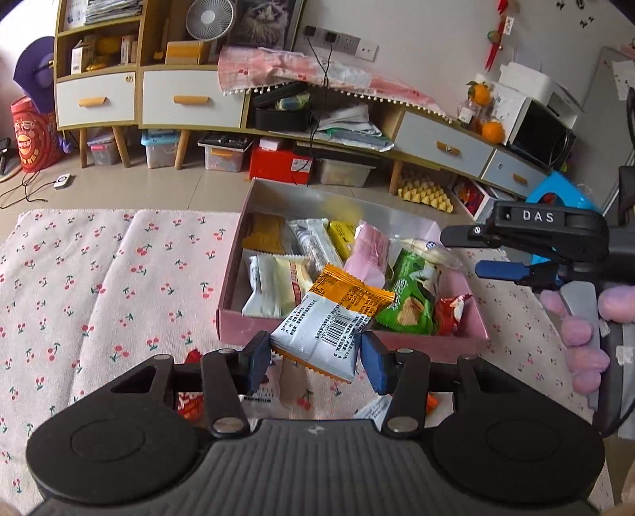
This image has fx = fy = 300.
Ranking the red box seen at [278, 163] and the pink box seen at [238, 330] by distance from the camera, which comes out farther? Use a full sentence. Answer: Between the red box seen at [278, 163] and the pink box seen at [238, 330], the object deeper in the scene is the red box.
Ranking the long low cabinet seen at [191, 99] and the cherry-print tablecloth seen at [99, 278] by distance from the camera, which comes out farther? Use a full sentence. Answer: Between the long low cabinet seen at [191, 99] and the cherry-print tablecloth seen at [99, 278], the object deeper in the scene is the long low cabinet.
Ranking the point at [347, 187] and the orange-and-white snack packet seen at [333, 322] by distance from the camera, which comes out farther? Use a full sentence. Answer: Between the point at [347, 187] and the orange-and-white snack packet seen at [333, 322], the object deeper in the scene is the point at [347, 187].
Ranking the point at [329, 104] and the point at [539, 379] by distance from the camera, which comes out farther? Use a full sentence. Answer: Between the point at [329, 104] and the point at [539, 379], the object deeper in the scene is the point at [329, 104].
Ranking the point at [447, 357] and the point at [149, 82] by distance from the camera, which comes out farther? Use a full sentence. Answer: Between the point at [447, 357] and the point at [149, 82], the object deeper in the scene is the point at [149, 82].
